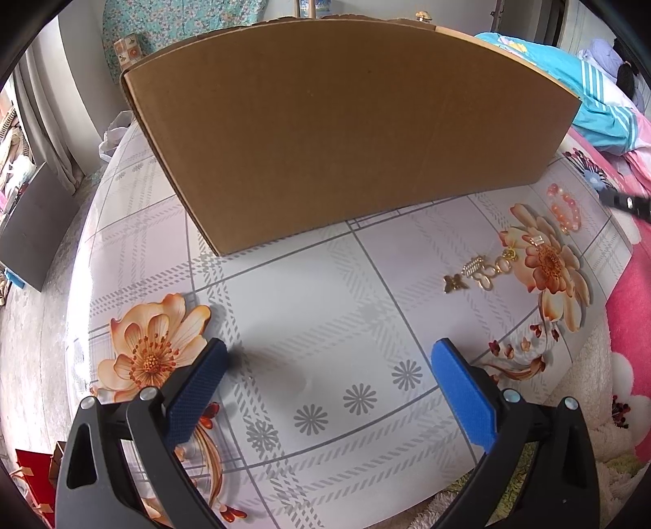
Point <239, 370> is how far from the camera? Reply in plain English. Looks like 10.8 centimetres.
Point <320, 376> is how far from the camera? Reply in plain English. Looks like 10.7 centimetres.
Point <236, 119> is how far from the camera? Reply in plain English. Looks like 7.2 centimetres.
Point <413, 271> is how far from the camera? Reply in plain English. Looks like 13.2 centimetres.
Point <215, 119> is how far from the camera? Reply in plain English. Looks like 6.9 centimetres.
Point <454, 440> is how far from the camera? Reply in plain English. Looks like 8.8 centimetres.
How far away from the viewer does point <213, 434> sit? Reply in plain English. Roughly 9.1 centimetres from the viewpoint.
